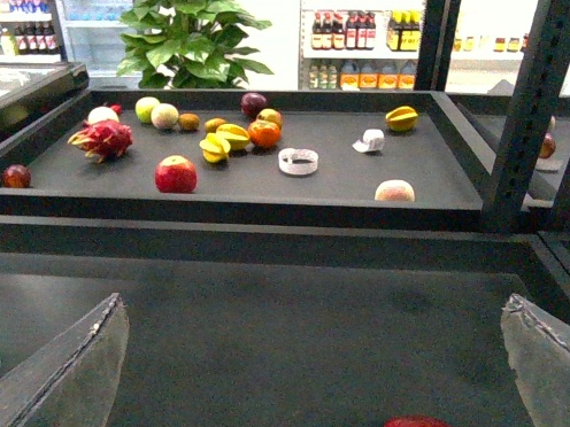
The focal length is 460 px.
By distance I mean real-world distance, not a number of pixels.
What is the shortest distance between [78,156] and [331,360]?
3.015ft

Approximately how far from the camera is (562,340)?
8.4 cm

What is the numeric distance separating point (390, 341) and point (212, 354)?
26.0 centimetres

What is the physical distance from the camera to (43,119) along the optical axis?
4.146 feet

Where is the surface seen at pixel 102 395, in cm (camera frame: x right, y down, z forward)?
(-3.5, 3.5, 8.7)

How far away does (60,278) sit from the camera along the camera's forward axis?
31.52 inches

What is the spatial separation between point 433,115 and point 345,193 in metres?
0.57

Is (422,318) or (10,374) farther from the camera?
(422,318)

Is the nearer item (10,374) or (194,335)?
(10,374)

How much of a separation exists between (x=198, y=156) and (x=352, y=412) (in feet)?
2.66

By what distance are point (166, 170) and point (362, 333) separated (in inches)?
22.17

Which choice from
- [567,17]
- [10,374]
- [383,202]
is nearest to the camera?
[10,374]

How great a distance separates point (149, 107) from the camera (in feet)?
4.53

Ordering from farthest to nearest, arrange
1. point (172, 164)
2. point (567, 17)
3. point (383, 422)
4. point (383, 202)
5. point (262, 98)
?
point (262, 98), point (172, 164), point (383, 202), point (567, 17), point (383, 422)

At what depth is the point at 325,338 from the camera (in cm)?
68.4

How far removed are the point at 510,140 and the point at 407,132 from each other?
591mm

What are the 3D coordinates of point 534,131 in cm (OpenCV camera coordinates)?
(40.8, -13.5, 75.8)

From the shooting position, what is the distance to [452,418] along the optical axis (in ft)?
1.84

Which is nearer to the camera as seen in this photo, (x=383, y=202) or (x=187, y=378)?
(x=187, y=378)

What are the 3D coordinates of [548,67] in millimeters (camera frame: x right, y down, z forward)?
(399, -222, 700)

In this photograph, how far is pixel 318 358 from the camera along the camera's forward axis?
65.3cm

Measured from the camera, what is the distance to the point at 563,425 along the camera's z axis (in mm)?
84

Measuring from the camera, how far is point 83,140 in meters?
1.14
